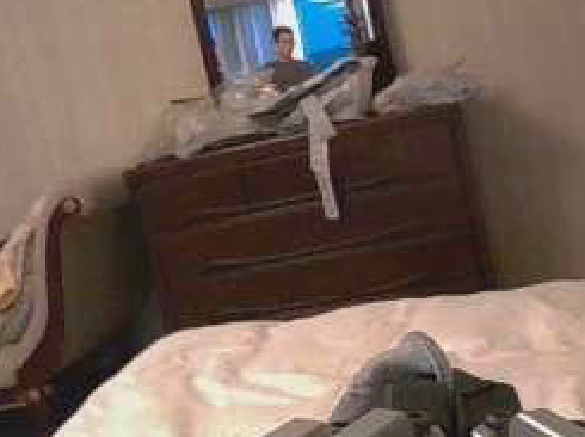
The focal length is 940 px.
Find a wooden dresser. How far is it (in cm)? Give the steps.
Position in the image: (242, 242)
Endpoints: (149, 252), (476, 194)
Size in the image = √((476 - 149)² + (252 - 194)²) = 332 px
Physical size ≈ 115.0 cm
Depth = focal length · physical size / size in the image = 940 · 115.0 / 332 = 325.6 cm
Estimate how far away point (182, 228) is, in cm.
322.7
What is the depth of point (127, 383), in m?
1.50
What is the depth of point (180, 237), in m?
3.23
